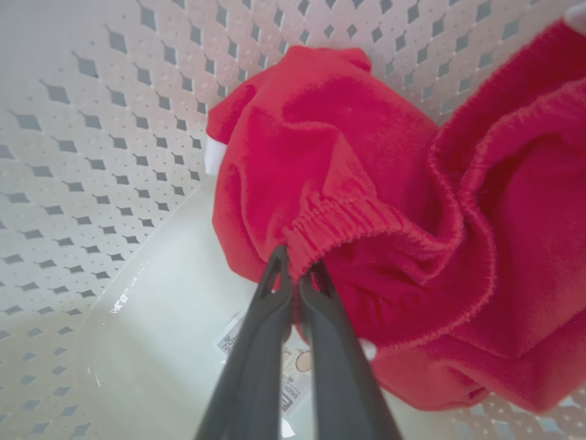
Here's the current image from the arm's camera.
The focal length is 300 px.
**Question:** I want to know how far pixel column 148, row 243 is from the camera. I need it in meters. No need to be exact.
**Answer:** ~0.18 meters.

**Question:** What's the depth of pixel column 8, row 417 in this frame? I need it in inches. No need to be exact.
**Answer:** ~5 inches.

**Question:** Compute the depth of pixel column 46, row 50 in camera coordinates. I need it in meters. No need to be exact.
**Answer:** ~0.08 meters.

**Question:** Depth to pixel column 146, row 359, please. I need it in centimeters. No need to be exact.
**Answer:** ~17 centimeters.

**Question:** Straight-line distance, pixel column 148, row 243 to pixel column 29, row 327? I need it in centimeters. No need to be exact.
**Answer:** ~7 centimeters.

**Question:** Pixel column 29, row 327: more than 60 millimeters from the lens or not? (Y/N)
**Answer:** Y.

